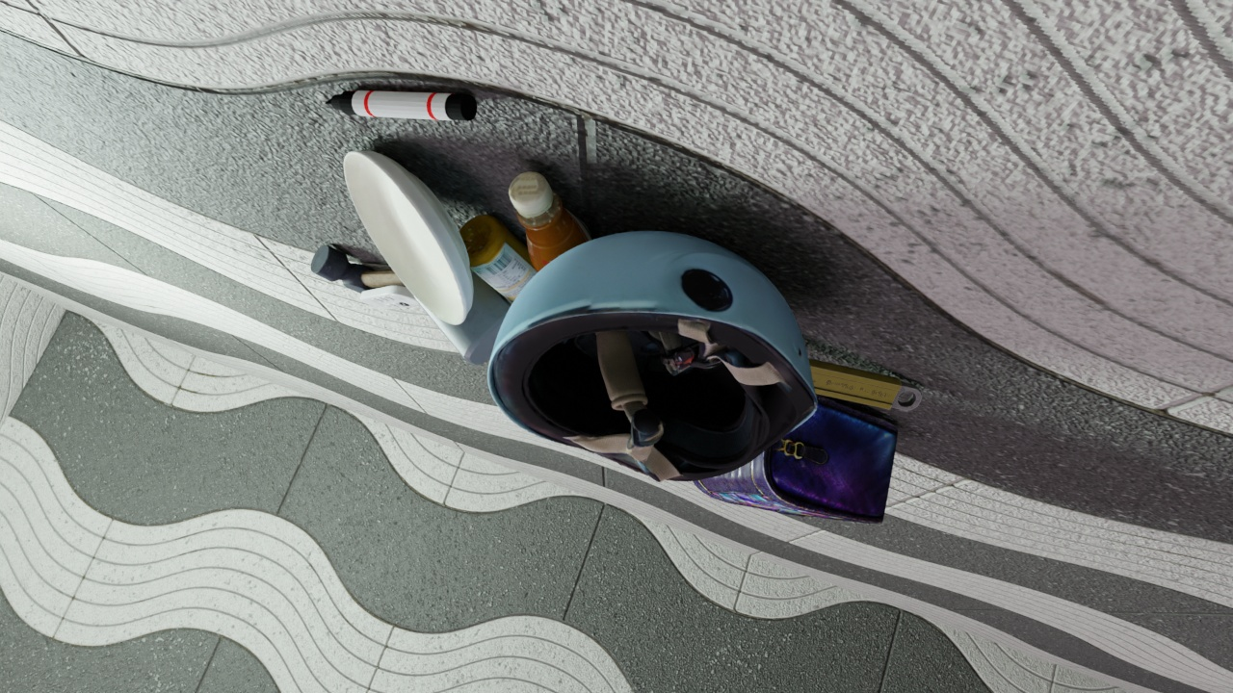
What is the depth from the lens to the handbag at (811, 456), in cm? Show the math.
Edge pixels: (695, 482), (884, 515)
Physical size parallel to the image plane: about 22.7 cm
Size in pixels = sqrt((884 - 695)^2 + (515 - 482)^2) = 192 px
Focal length: about 880 px
Depth = focal length * physical size / size in pixels = 880 * 22.7 / 192 = 104.0 cm
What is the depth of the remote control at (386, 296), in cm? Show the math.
Edge pixels: (359, 296), (415, 299)
Physical size parallel to the image plane: about 7.1 cm
Size in pixels = sqrt((415 - 359)^2 + (299 - 296)^2) = 56 px
Depth = focal length * physical size / size in pixels = 880 * 7.1 / 56 = 111.6 cm
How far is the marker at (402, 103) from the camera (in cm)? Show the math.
Edge pixels: (328, 103), (476, 107)
Physical size parallel to the image plane: about 11.1 cm
Size in pixels = sqrt((476 - 328)^2 + (107 - 103)^2) = 148 px
Depth = focal length * physical size / size in pixels = 880 * 11.1 / 148 = 66.0 cm
